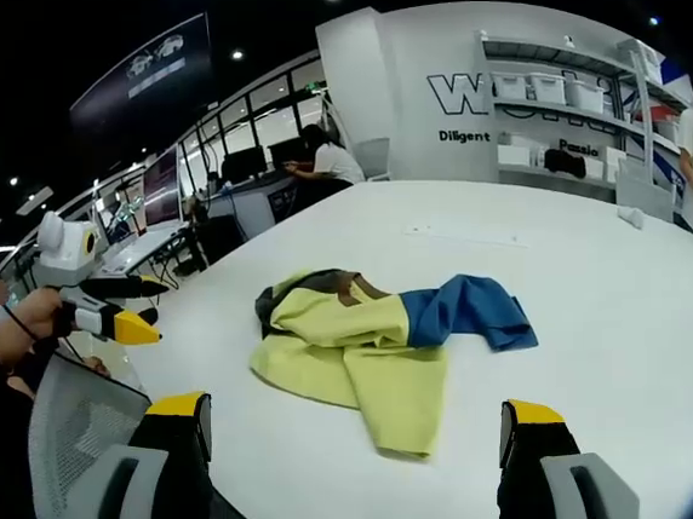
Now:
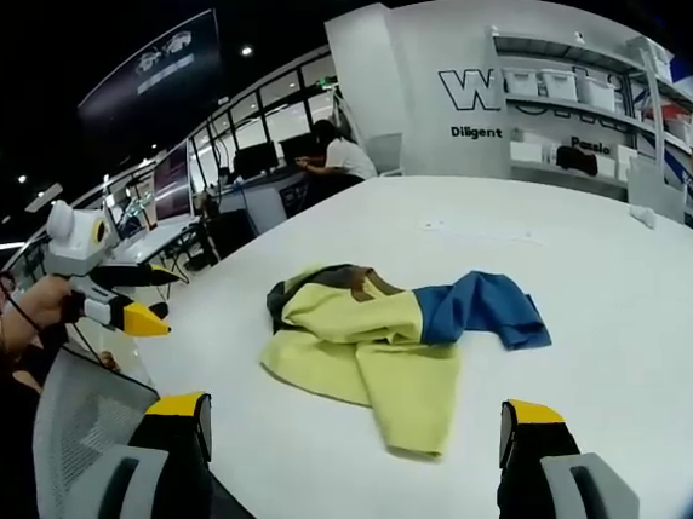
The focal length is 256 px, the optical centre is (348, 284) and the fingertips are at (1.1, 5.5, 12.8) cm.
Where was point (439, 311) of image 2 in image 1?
[425, 315]
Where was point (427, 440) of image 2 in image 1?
[415, 441]
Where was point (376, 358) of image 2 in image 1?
[363, 362]
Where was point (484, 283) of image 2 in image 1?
[470, 286]
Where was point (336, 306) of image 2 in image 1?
[323, 311]
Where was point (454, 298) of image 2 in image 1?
[440, 301]
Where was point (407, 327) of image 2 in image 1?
[394, 330]
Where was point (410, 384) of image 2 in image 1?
[397, 386]
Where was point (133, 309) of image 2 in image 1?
[124, 316]
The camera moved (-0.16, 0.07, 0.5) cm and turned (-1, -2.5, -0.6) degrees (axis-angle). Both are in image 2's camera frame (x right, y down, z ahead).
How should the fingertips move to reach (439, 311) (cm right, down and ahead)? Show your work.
Match in image 1: (425, 315)
Lens distortion: small
Corrected for the turn = (425, 315) rotated by (1, 2.5, 0.6) degrees = (437, 312)
Disparity in x = 437 - 439 = -2 px, too small to triangulate
Depth by eye ≈ 26.3 cm
Right of the camera ≈ 9.9 cm
Down from the camera ≈ 2.9 cm
From the fingertips = (right, down, depth) - fingertips = (9.9, 2.9, 26.3) - (1.1, 5.5, 12.8) = (8.8, -2.6, 13.5) cm
Between the fingers? no
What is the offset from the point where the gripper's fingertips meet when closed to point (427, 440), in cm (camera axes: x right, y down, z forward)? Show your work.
Match in image 1: (415, 441)
Lens distortion: too large to triangulate
Depth by eye ≈ 17.9 cm
Right of the camera ≈ 6.6 cm
Down from the camera ≈ 13.2 cm
From the fingertips = (right, down, depth) - fingertips = (6.6, 13.2, 17.9) - (1.1, 5.5, 12.8) = (5.5, 7.7, 5.1) cm
Between the fingers? no
